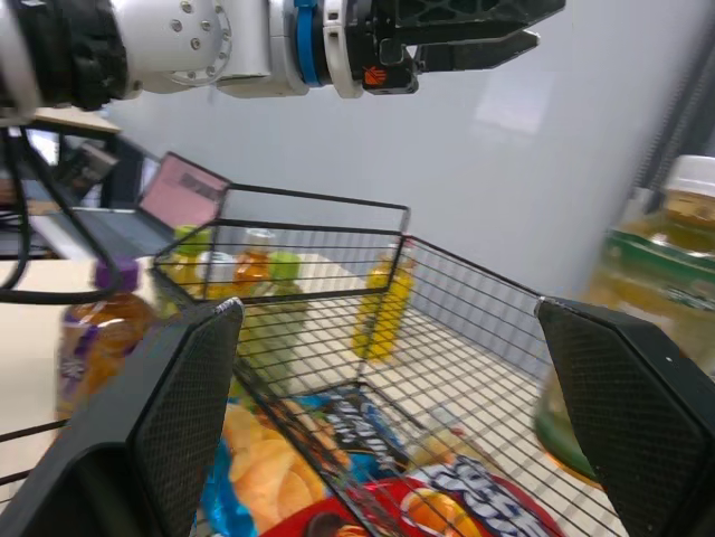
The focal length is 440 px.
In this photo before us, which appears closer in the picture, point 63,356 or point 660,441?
point 660,441

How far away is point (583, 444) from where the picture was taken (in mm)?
84

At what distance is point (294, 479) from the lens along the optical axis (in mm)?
258

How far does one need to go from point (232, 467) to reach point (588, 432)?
23.2 centimetres

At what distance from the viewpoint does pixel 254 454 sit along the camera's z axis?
0.264 meters

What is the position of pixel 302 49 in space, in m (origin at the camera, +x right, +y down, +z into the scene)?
(-0.033, -0.123, 0.243)

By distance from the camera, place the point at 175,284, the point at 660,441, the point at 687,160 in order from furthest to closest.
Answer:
the point at 175,284 > the point at 687,160 > the point at 660,441

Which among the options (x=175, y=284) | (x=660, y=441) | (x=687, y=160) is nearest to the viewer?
(x=660, y=441)

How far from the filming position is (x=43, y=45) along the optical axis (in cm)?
20.2

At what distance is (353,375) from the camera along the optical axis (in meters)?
0.512

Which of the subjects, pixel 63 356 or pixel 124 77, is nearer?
pixel 124 77

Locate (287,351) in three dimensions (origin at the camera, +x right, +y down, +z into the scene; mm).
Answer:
(-70, 78, 419)

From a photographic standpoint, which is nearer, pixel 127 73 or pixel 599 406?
pixel 599 406

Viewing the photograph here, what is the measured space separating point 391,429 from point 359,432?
0.161 ft

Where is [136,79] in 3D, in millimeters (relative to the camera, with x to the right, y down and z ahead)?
(-120, -102, 232)

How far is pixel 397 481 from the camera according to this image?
0.259m

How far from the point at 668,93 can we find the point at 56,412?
2.674 feet

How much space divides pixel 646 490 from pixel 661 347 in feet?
0.074

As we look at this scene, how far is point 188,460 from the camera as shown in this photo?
0.233 feet

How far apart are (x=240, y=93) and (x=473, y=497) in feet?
0.924

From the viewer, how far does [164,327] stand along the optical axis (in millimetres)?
77

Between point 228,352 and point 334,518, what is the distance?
193 millimetres

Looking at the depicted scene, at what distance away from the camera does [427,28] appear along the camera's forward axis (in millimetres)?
212
